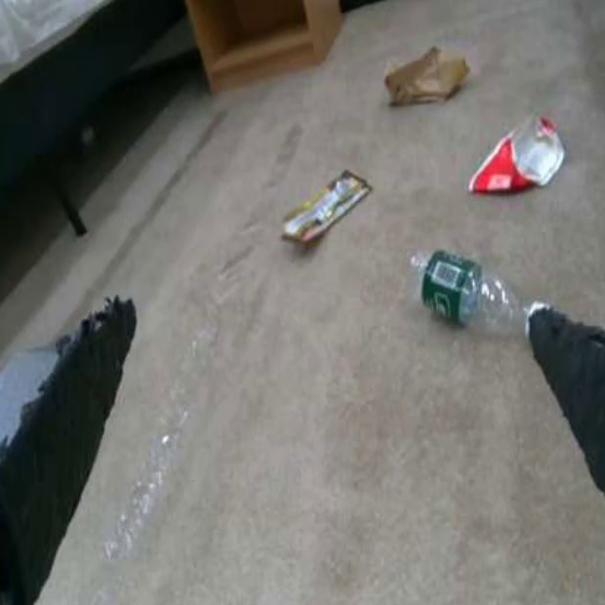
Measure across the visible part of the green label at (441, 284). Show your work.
True span ~ 5.0 cm
Edges: (423, 278), (463, 291)
Span in the image = sqrt((463 - 423)**2 + (291 - 278)**2) = 42 px
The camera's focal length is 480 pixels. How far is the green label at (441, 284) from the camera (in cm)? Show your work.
Distance from the camera = focal length * true span / span in the image = 480 * 5.0 / 42 = 57.1 cm
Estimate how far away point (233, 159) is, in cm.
121.0
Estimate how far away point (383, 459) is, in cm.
52.8
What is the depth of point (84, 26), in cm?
123.0
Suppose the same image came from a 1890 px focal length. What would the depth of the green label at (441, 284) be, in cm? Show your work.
Distance from the camera = focal length * true span / span in the image = 1890 * 5.0 / 42 = 225.0 cm
